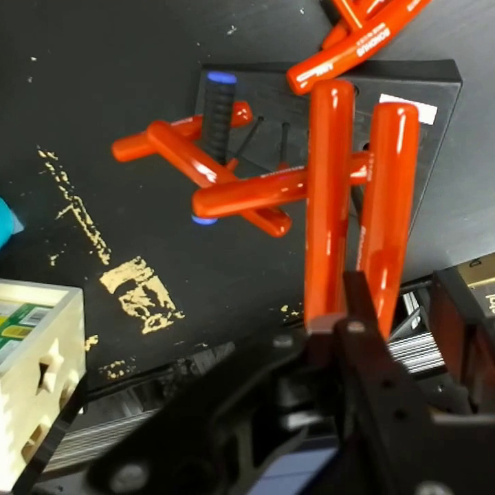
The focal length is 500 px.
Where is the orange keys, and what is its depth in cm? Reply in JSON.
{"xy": [390, 192], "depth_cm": 18.1}
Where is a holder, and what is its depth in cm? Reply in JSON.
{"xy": [297, 120], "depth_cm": 40.8}
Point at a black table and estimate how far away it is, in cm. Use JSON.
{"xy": [102, 82], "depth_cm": 41.2}
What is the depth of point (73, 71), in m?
0.409
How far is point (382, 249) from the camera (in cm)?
18.6
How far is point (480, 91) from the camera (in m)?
0.419
